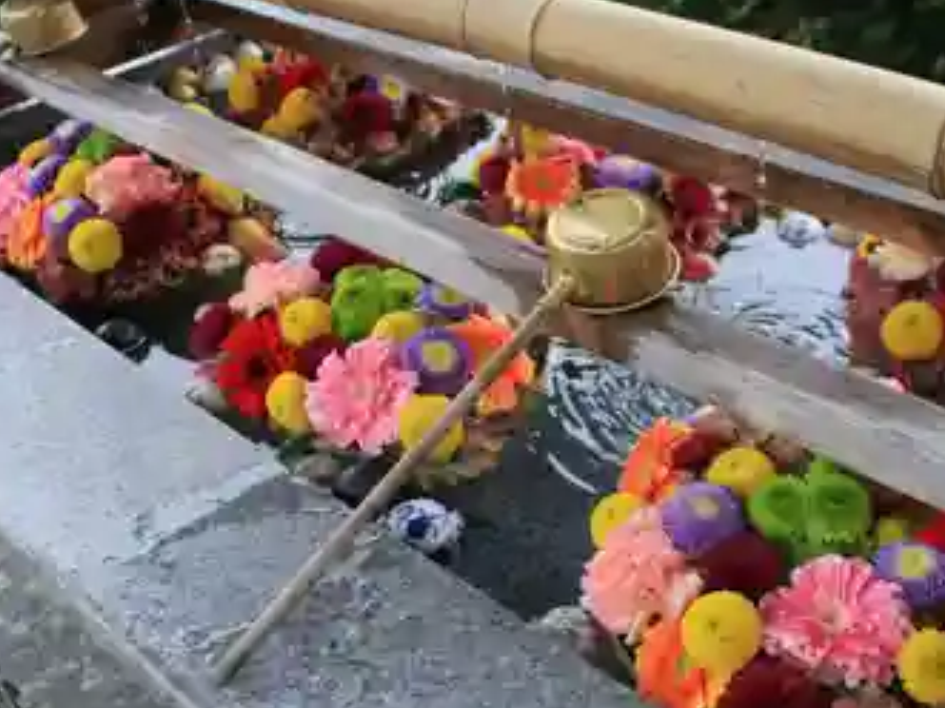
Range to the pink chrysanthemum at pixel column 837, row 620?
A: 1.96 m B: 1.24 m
B: 1.24 m
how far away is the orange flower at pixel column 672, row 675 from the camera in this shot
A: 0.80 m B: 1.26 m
B: 1.26 m
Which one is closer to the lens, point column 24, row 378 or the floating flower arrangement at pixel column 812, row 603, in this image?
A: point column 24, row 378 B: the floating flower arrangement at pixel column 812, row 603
B: the floating flower arrangement at pixel column 812, row 603
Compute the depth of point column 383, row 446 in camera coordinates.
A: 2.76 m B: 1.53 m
B: 1.53 m
